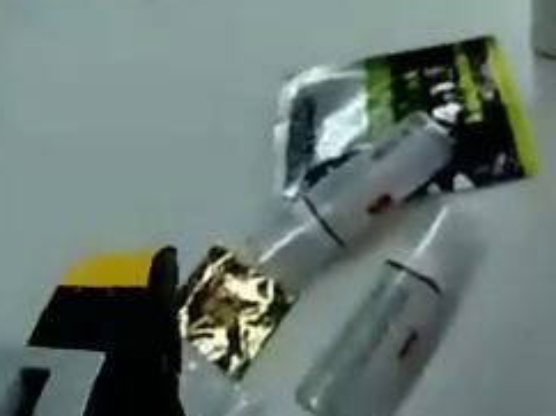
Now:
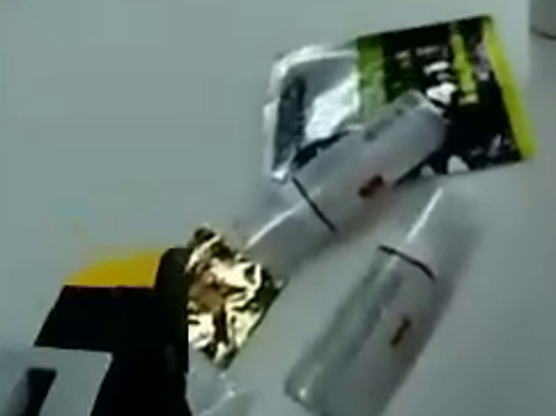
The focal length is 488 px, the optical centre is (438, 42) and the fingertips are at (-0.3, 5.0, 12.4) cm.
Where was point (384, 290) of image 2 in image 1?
[392, 304]
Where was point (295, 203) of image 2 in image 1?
[305, 220]
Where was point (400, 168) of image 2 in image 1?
[407, 187]
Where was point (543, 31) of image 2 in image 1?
[545, 51]
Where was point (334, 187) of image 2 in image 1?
[343, 205]
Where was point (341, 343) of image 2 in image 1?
[351, 352]
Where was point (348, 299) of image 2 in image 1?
[356, 313]
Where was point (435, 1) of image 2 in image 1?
[439, 20]
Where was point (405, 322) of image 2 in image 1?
[412, 335]
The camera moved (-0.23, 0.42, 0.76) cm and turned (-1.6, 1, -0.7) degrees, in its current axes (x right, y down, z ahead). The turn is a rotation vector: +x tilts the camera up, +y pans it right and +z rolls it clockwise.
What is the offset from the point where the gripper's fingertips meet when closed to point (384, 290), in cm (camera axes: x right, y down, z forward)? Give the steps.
Match in image 1: (392, 304)
Lens distortion: too large to triangulate
Depth ≈ 18.6 cm
Right of the camera ≈ -2.3 cm
Down from the camera ≈ 10.5 cm
Offset = (right, down, depth) - fingertips = (-2.3, 10.5, 18.6) - (-0.3, 5.0, 12.4) = (-2.0, 5.5, 6.2) cm
Is that point where the fingertips would close? no
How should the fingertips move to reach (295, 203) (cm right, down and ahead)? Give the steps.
Match in image 1: (305, 220)
Lens distortion: too large to triangulate
Depth ≈ 22.6 cm
Right of the camera ≈ -7.1 cm
Down from the camera ≈ 8.0 cm
Offset = (right, down, depth) - fingertips = (-7.1, 8.0, 22.6) - (-0.3, 5.0, 12.4) = (-6.8, 3.0, 10.2) cm
Is that point where the fingertips would close? no
